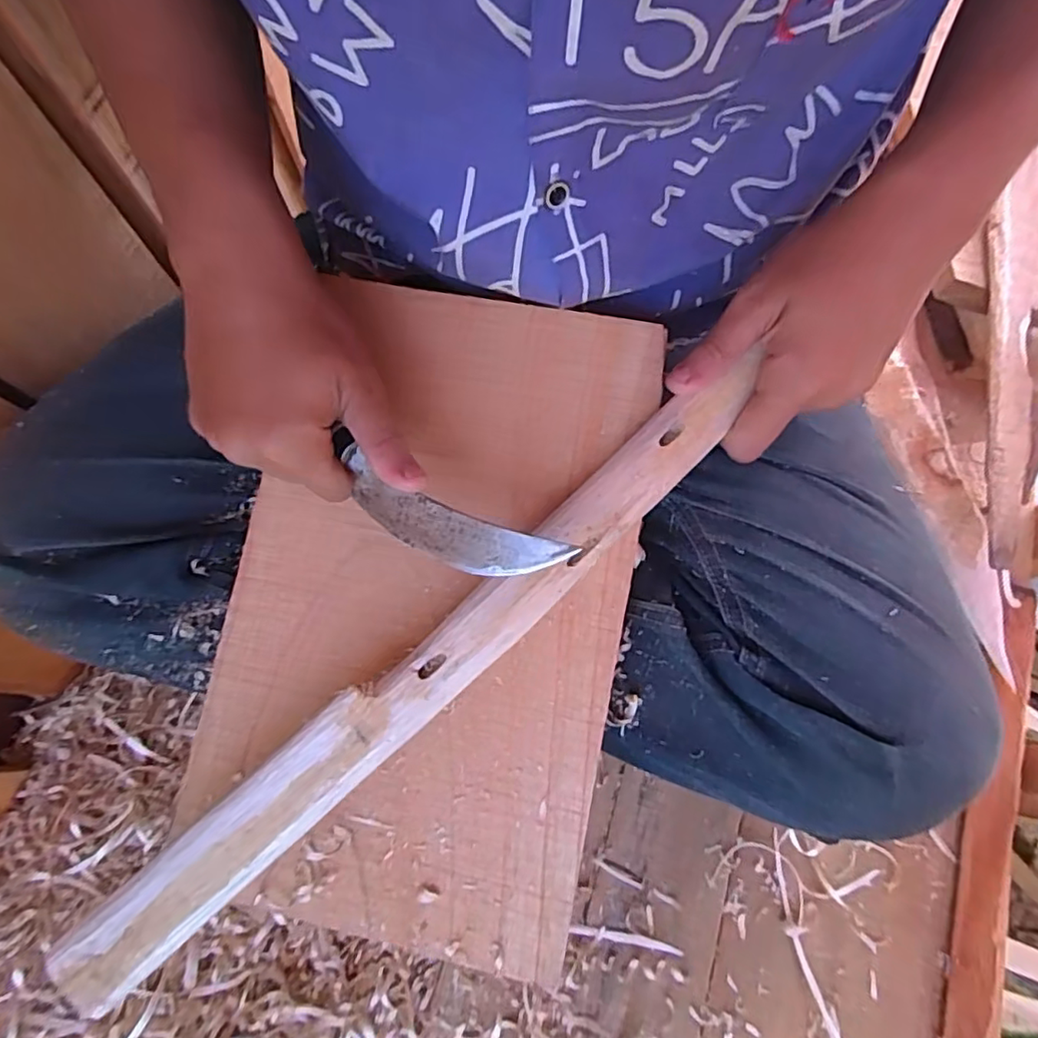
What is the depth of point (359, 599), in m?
0.289
